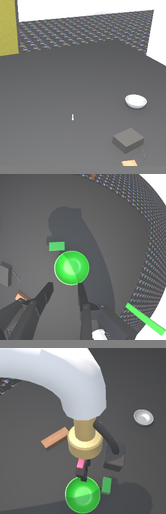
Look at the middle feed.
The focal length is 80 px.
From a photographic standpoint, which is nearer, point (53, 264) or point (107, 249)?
point (53, 264)

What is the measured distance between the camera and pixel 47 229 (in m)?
0.268

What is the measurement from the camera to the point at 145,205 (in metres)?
1.503

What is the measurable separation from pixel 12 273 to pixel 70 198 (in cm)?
40.1

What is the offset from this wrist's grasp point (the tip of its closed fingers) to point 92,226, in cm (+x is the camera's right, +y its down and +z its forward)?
(6.5, -16.7, 18.9)

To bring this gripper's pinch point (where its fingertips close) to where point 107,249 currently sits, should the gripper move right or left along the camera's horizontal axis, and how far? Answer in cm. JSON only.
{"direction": "right", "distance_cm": 12.9}

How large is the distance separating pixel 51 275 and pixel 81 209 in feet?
0.944

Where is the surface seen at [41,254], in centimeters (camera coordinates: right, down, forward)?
(-14.9, -1.1, 26.8)

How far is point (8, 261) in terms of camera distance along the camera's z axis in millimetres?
233

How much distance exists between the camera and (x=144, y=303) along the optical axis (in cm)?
166.4

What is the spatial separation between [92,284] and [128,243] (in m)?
0.259

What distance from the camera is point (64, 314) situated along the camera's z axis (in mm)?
300

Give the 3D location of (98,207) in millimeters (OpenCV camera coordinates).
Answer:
(73, -216, 309)

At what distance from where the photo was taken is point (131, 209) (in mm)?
357

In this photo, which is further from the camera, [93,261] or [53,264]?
[93,261]

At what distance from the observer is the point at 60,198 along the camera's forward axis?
0.882ft

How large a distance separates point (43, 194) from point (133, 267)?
0.556 m

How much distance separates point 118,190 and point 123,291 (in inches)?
77.76

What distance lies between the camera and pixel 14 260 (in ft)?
0.790

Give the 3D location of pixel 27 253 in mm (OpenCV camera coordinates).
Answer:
(-208, -12, 254)

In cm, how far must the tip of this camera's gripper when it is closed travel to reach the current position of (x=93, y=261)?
21.0

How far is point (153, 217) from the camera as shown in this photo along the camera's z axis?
160.2 cm

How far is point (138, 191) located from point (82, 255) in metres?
2.846
